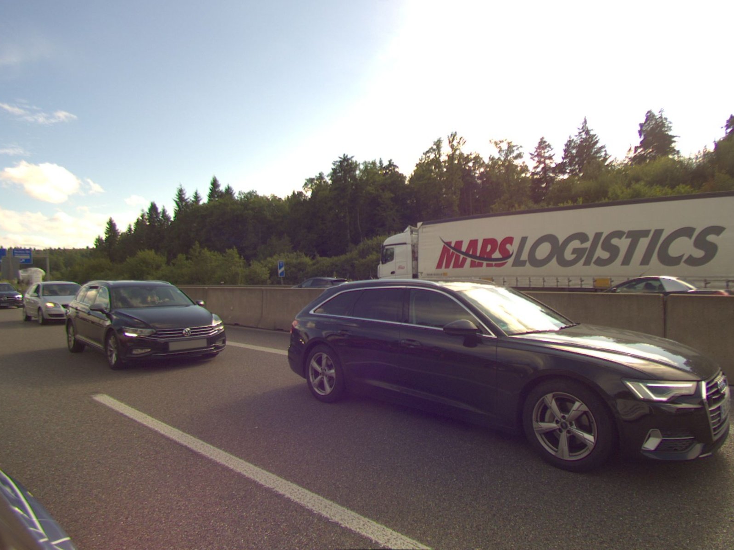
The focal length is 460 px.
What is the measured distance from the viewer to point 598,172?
6154cm

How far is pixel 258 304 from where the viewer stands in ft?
45.9

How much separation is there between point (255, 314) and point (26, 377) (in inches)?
273

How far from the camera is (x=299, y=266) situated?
63828mm

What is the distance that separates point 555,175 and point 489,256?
48066 mm

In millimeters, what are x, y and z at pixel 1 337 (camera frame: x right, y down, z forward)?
(-10070, 1664, 13095)

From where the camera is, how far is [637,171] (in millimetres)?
54042

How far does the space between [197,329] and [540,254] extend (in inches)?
575

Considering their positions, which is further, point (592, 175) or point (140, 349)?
point (592, 175)

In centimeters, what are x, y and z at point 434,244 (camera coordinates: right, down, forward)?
(329, -147, 2210)

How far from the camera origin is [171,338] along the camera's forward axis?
25.1 feet

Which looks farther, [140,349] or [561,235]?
[561,235]

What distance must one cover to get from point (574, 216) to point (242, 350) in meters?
13.7

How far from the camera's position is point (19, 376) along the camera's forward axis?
7.47 m

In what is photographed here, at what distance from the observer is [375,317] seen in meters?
5.10

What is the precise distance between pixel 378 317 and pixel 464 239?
16.5 meters

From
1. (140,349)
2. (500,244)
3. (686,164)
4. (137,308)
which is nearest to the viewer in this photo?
(140,349)

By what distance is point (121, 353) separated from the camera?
763 centimetres

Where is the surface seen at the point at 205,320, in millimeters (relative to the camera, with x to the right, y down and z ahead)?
(-2730, 755, 7923)

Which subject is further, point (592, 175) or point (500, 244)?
point (592, 175)

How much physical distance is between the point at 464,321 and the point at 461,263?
52.8 ft

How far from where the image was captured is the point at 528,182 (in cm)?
6673

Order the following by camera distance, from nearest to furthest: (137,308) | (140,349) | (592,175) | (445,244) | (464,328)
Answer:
1. (464,328)
2. (140,349)
3. (137,308)
4. (445,244)
5. (592,175)
